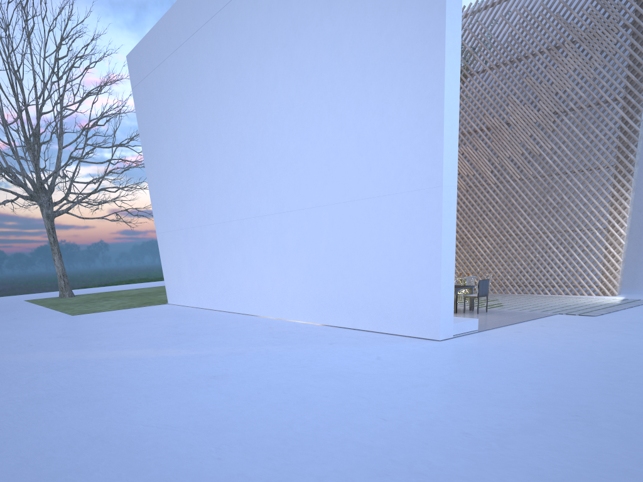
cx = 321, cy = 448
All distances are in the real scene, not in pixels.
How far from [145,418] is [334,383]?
54.0 inches

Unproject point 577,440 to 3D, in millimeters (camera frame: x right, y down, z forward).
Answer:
(1257, -38, 2538)

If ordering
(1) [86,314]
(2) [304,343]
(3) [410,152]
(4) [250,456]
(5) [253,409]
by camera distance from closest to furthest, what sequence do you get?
(4) [250,456] < (5) [253,409] < (3) [410,152] < (2) [304,343] < (1) [86,314]

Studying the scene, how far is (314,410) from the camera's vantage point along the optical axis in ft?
10.8

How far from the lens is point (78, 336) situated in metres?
7.26

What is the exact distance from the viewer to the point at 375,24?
15.6 feet

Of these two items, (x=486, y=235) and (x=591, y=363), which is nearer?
(x=591, y=363)

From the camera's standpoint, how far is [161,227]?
33.3 feet

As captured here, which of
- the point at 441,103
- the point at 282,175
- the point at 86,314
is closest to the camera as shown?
the point at 441,103

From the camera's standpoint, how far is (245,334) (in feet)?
20.9

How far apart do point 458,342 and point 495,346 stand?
0.39m

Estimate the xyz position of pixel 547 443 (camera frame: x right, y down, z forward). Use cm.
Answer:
(111, -3, 253)

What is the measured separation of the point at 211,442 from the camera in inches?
113

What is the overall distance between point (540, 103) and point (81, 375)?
288 inches

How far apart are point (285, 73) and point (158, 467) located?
5.57 m

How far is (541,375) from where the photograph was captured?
370 centimetres

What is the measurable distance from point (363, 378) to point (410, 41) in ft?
10.1

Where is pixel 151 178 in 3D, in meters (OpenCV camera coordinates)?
(-3.28, -5.20, 9.94)

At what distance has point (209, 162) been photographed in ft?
26.0

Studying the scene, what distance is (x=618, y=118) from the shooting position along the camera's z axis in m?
6.75

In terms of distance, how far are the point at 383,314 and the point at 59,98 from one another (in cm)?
1182

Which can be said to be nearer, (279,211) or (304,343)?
(304,343)

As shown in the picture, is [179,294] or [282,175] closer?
[282,175]
